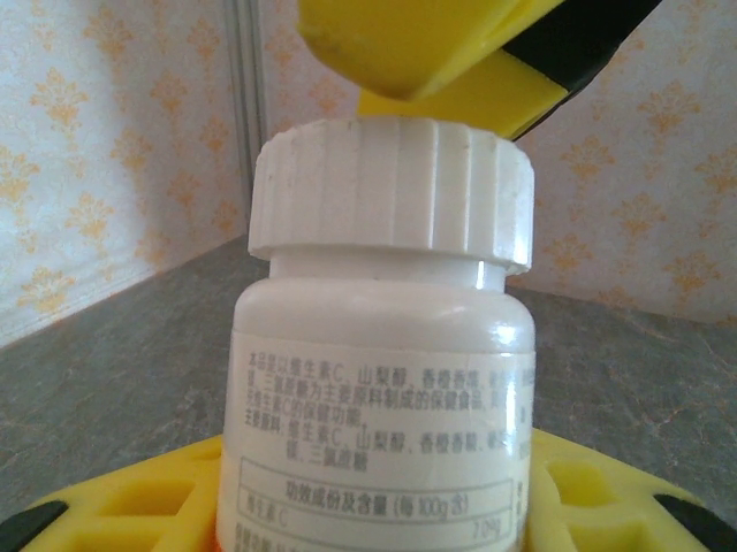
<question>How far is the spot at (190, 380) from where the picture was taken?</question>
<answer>15.9 in</answer>
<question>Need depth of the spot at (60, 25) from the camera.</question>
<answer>17.4 in</answer>
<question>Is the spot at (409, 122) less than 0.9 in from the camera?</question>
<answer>Nope</answer>
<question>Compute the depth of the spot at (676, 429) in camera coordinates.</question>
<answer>13.9 in</answer>
